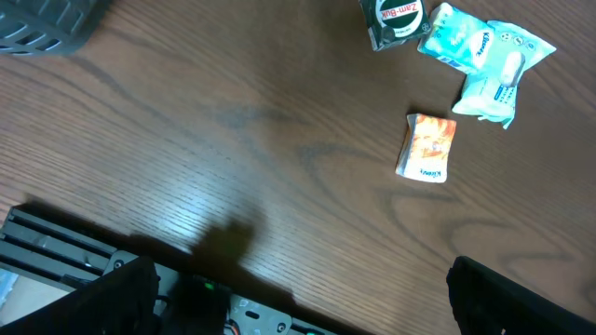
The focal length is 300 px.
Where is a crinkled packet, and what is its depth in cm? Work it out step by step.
Pixel: (431, 131)
Endpoints: (420, 179), (432, 117)
Size in the image = √((432 - 420)² + (179 - 117)²) = 63 px
Real size ≈ 7.1 cm
Depth = focal length × real size / size in the image = 300 × 7.1 / 63 = 33.8 cm
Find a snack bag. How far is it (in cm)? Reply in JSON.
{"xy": [458, 41], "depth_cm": 33.7}
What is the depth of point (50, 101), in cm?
30.2
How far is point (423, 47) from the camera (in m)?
0.346
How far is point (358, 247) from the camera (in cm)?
36.7
